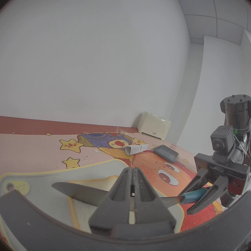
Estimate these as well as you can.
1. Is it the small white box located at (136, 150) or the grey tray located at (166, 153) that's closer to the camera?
The small white box.
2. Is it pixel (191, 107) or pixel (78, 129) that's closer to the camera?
Pixel (78, 129).
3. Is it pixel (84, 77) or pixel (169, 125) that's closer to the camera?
Pixel (84, 77).
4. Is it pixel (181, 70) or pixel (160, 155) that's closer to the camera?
Pixel (160, 155).
